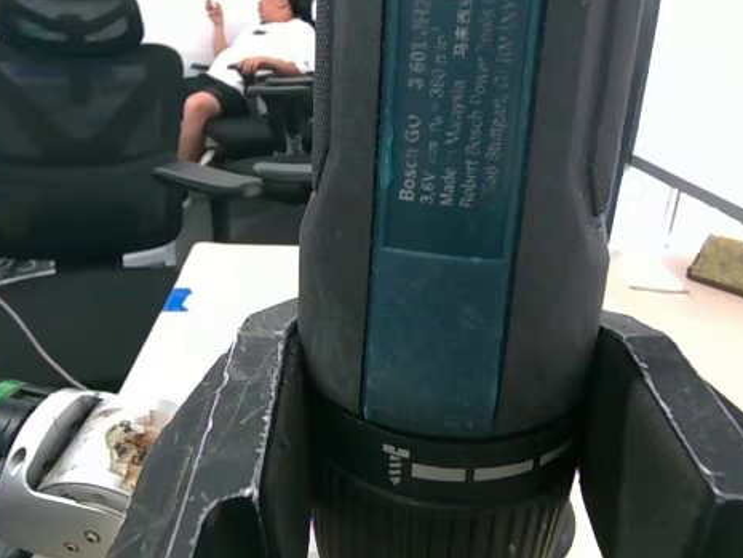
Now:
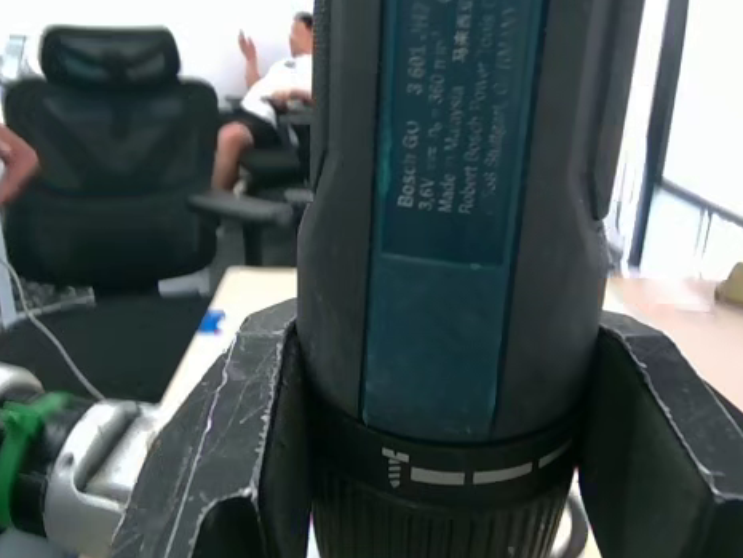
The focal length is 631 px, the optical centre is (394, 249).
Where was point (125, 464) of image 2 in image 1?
[82, 459]
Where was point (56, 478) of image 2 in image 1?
[7, 476]
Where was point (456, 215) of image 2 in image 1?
moved
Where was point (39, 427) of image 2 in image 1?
out of view
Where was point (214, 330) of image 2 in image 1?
[181, 308]
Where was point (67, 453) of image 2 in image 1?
[19, 448]
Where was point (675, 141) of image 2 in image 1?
[647, 117]
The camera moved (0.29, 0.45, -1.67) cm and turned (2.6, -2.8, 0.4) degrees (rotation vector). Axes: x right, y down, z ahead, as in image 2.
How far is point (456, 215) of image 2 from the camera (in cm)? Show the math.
In image 1: it moved, so can't triangulate
Depth by eye ≈ 6.2 cm
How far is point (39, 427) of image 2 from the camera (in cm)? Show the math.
In image 1: out of view, so can't triangulate
Depth by eye ≈ 24.2 cm
